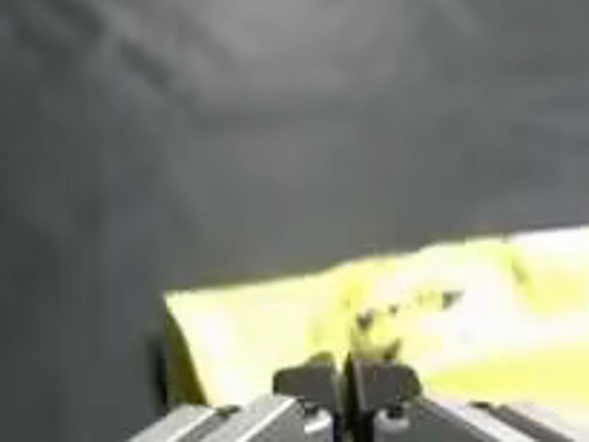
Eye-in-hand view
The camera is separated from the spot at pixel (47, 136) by 410 millimeters.
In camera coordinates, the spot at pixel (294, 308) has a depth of 325 millimeters.
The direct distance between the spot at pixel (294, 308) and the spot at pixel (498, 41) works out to 231 millimeters.
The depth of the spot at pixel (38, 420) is 305 millimeters.
